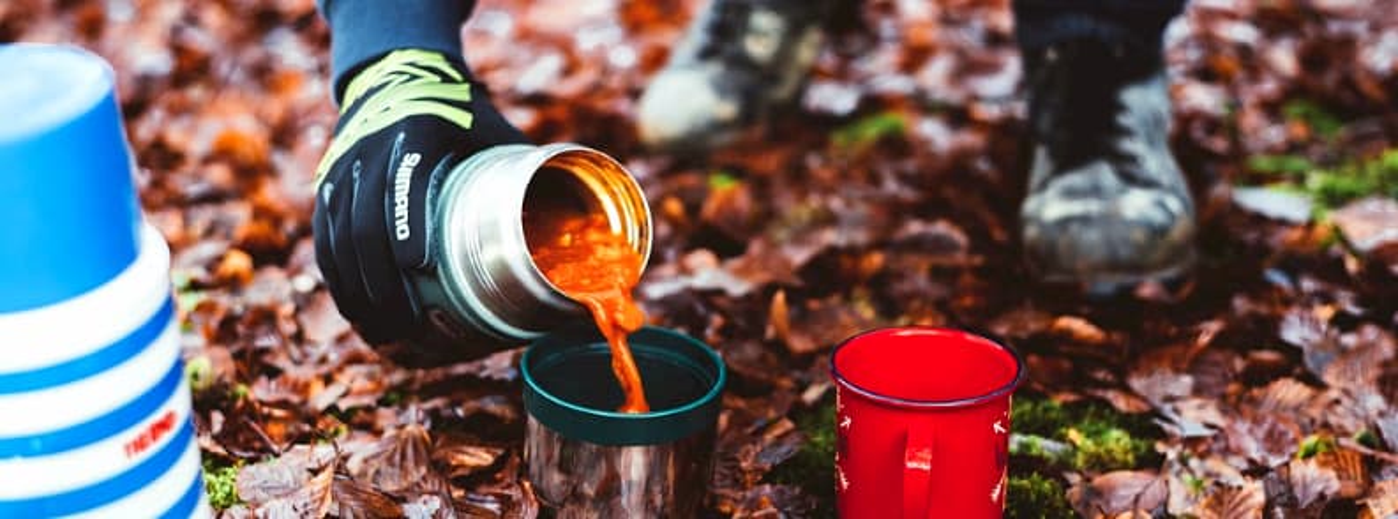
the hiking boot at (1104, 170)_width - 91 mm
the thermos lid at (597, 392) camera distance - 1067 mm
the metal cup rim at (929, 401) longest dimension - 91 mm
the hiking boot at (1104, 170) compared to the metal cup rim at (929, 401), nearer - the metal cup rim
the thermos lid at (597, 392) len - 98 mm
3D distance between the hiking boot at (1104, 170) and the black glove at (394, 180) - 499 mm
